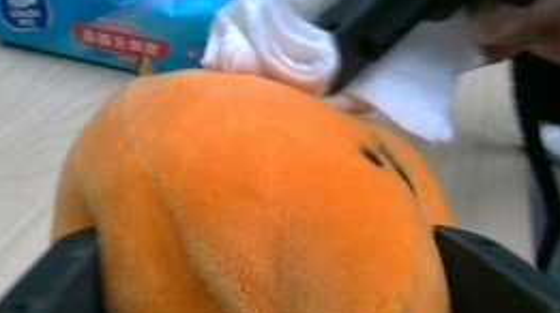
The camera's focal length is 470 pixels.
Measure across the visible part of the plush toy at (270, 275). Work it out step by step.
Actual size ~ 6.2 cm
Endpoints: (104, 275), (443, 275)
Apparent size = 443 - 104 = 339 px
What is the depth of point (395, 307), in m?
0.074
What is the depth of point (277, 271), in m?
0.073
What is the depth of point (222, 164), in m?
0.080
